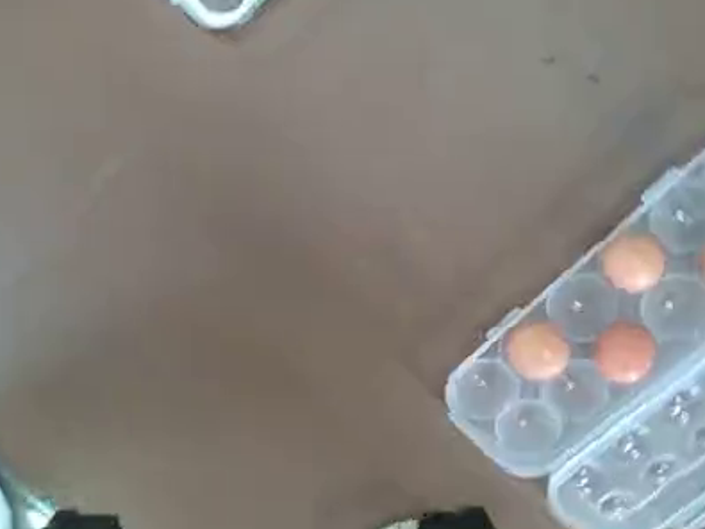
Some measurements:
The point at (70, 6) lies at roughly 525 mm from the camera.
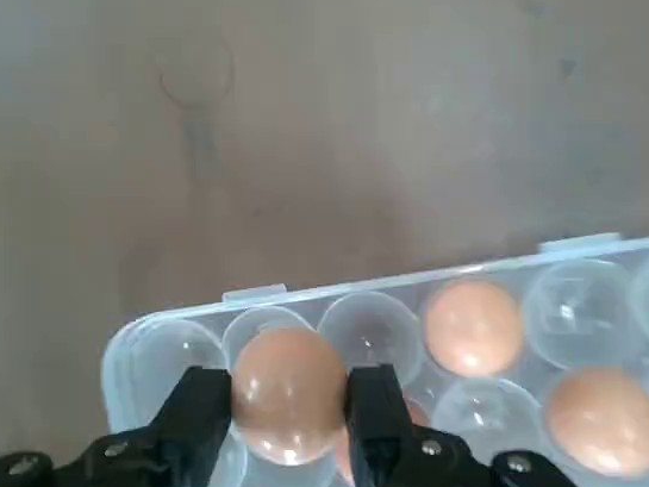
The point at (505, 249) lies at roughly 229 mm from the camera.
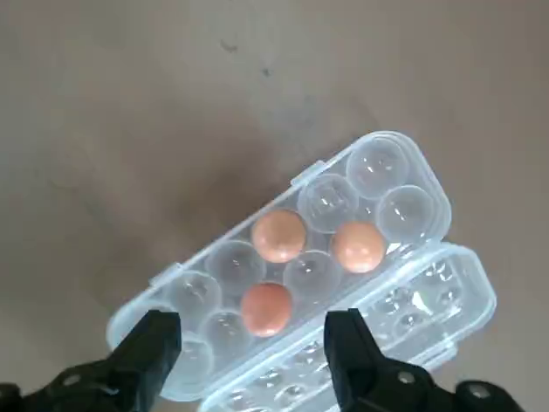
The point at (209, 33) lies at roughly 268 mm from the camera.
